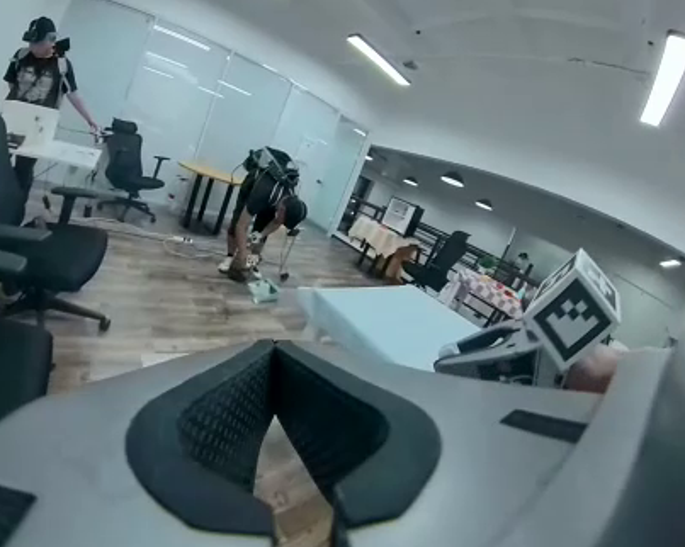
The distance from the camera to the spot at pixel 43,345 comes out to 0.39 m.
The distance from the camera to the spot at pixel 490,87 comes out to 3.37 m.
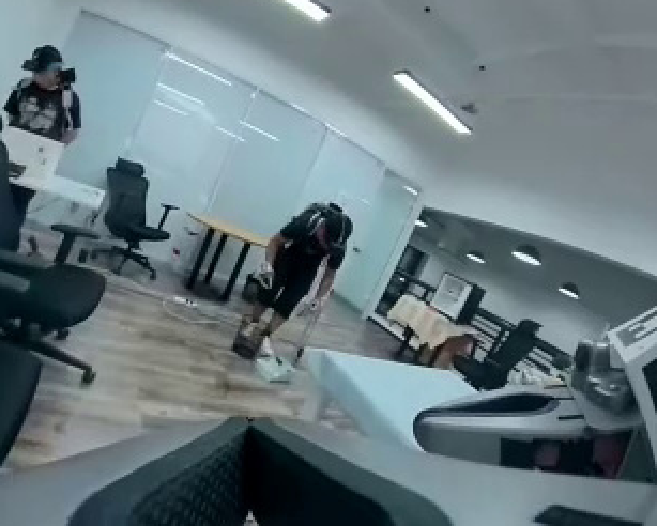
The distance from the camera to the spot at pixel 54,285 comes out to 0.96 m.
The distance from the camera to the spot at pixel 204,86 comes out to 3.13 m.
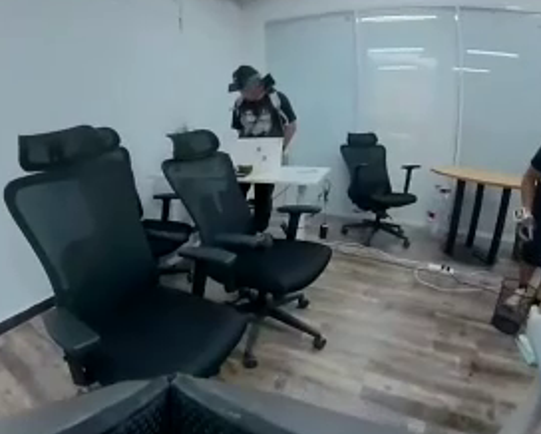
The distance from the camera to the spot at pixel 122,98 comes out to 1.91 m.
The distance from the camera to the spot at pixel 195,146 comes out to 1.56 m.
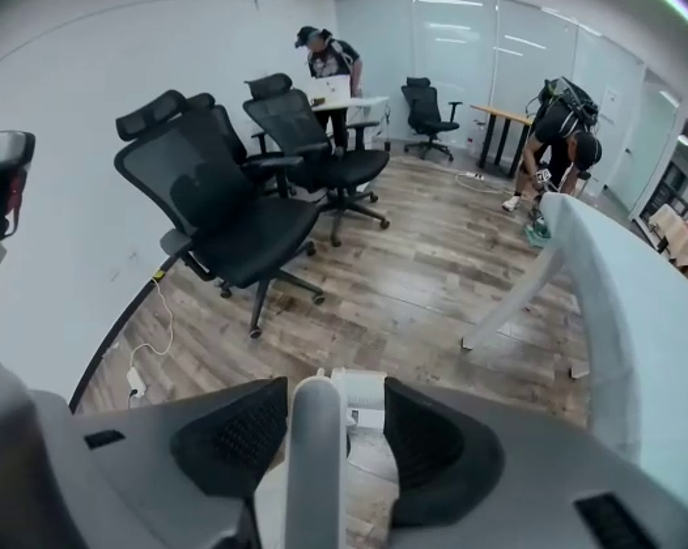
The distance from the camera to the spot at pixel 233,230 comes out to 0.80 m.
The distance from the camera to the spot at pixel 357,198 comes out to 1.49 m.
